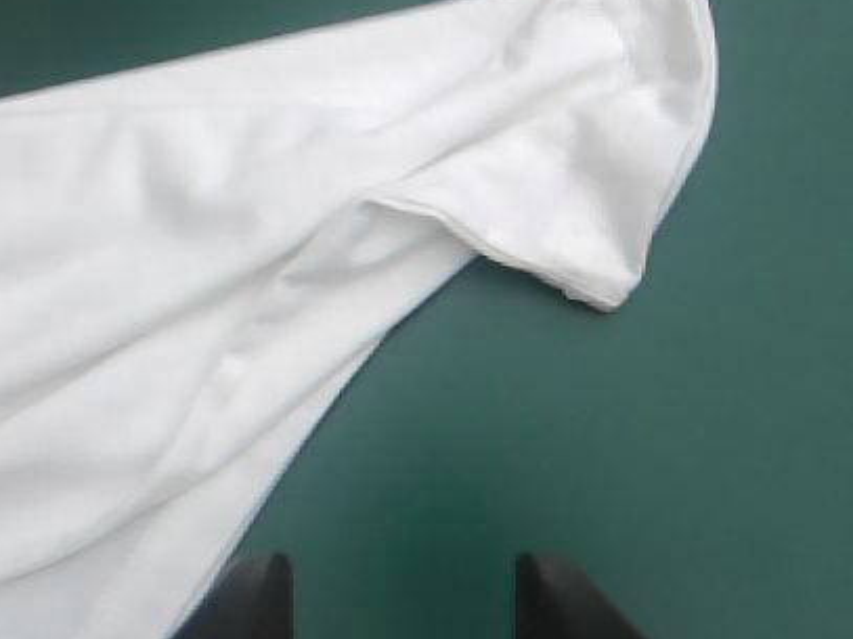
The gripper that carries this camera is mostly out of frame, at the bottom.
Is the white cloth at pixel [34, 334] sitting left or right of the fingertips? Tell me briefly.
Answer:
From what I can see, left.
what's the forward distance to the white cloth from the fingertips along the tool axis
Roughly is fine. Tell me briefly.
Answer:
Roughly 173 mm.
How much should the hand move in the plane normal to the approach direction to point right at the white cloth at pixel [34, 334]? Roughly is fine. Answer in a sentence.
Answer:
The gripper should go 100 mm left and 24 mm down.
